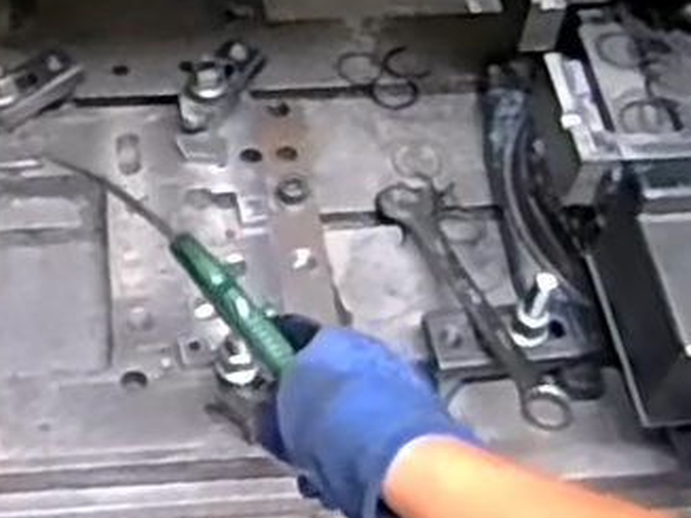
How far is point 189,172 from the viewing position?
0.985 m

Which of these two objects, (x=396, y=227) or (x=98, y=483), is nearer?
(x=98, y=483)

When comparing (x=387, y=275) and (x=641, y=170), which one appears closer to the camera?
(x=641, y=170)

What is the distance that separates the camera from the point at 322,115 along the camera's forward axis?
1.066 metres

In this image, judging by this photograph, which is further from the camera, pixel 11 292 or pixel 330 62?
pixel 330 62

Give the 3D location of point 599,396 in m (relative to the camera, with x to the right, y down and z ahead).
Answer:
(0.182, 0.099, 0.923)

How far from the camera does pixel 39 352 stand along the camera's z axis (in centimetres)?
89.1

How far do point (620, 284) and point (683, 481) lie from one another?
15.4 cm

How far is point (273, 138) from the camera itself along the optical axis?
3.335 ft

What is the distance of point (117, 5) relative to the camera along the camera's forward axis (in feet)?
4.959

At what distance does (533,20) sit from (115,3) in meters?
0.752

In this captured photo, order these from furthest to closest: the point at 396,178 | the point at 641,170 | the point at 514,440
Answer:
1. the point at 396,178
2. the point at 514,440
3. the point at 641,170

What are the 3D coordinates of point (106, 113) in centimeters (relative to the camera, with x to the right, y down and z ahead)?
(-19.7, -12.1, 101.2)

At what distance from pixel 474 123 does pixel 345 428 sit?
22.04 inches

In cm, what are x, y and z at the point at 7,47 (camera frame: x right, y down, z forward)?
(-29.6, -18.6, 106.4)

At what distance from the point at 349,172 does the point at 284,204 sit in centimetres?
8.0

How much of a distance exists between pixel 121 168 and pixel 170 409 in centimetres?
22.5

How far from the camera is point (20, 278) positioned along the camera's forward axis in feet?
3.086

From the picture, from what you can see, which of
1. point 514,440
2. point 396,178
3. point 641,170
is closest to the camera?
point 641,170

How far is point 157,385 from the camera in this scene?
868 mm

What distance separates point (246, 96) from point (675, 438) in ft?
1.425

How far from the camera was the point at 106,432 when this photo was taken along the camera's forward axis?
0.837 m

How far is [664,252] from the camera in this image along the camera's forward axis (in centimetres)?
79.6
